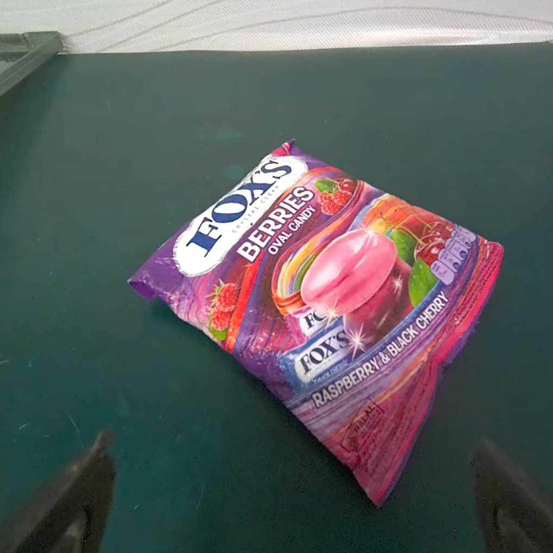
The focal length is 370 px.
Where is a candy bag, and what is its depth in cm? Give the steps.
Location: (337, 286)
Edge pixels: (231, 190), (439, 375)
Apparent span = √((439 − 231)² + (375 − 190)²) = 278 px
Actual span ≈ 13.8 cm
Depth = focal length × actual span ÷ apparent span = 370 × 13.8 ÷ 278 = 18.4 cm
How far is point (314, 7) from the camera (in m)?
0.358
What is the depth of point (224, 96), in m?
0.320
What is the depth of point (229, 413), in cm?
16.6
